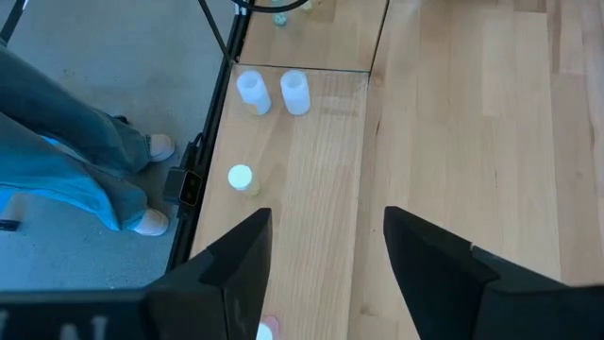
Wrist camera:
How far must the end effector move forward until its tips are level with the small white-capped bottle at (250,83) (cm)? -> About 28.2cm, forward only.
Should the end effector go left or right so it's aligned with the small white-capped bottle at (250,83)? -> My answer: left.
